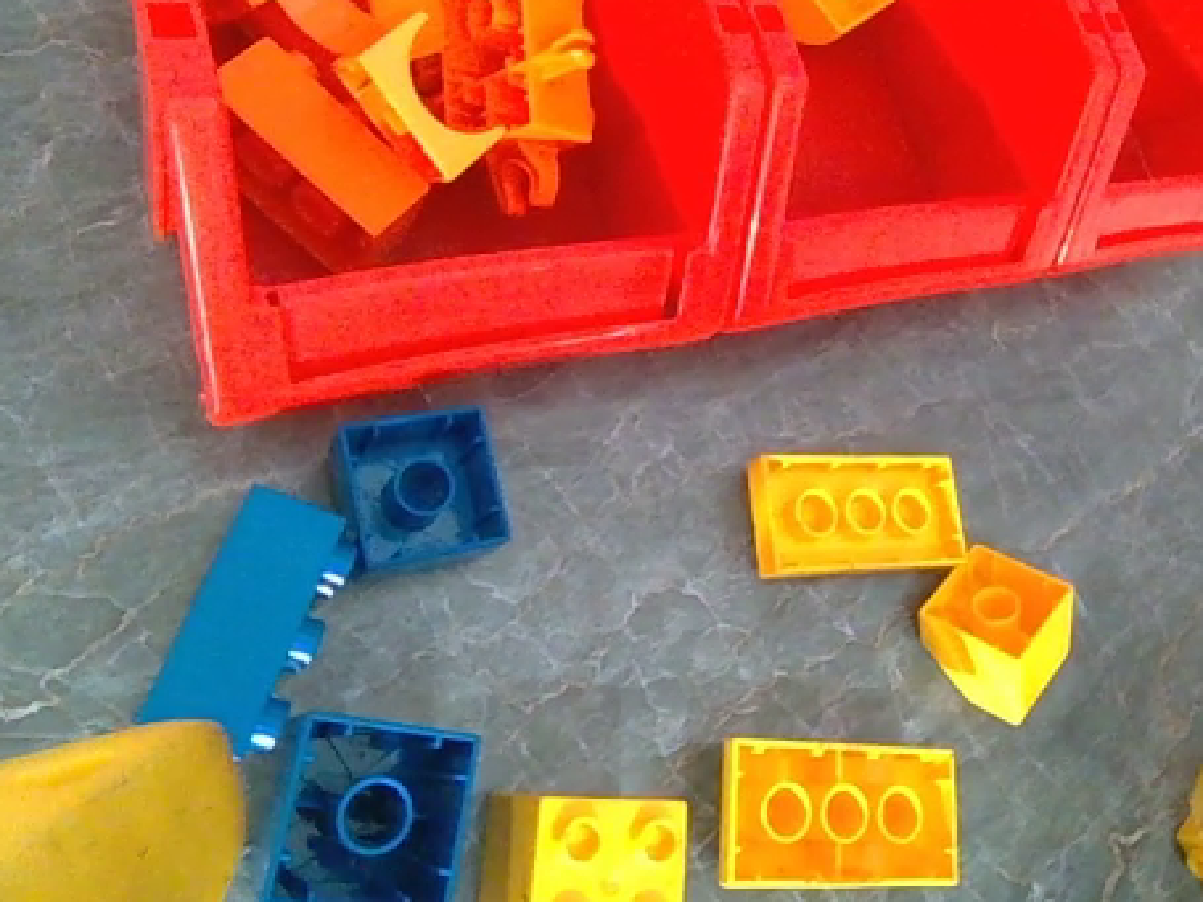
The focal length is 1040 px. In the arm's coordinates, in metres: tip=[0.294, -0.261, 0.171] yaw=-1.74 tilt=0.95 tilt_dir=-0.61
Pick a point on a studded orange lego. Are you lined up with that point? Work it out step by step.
Studded orange lego: pixel (585, 874)
Going straight down, the gripper lands at: (423, 785)
Offset right in the picture ≈ 0.032 m
Offset up in the picture ≈ -0.017 m
Picture right, in the arm's axes = (cos(yaw), sin(yaw)) = (cos(-1.74), sin(-1.74)) = (-0.168, -0.986)
Picture up, in the arm's axes = (-sin(yaw), cos(yaw)) = (0.986, -0.168)
Move = offset right · picture right + offset up · picture up = 0.032 · (-0.168, -0.986) + (-0.017) · (0.986, -0.168) = (-0.022, -0.029) m
Goal = tip + move = (0.294, -0.261) + (-0.022, -0.029) = (0.272, -0.290) m
Length of the move = √((-0.022)² + (-0.029)²) = 0.036 m
Lined up (within 0.02 m)? 0.036 ≥ 0.02, so no
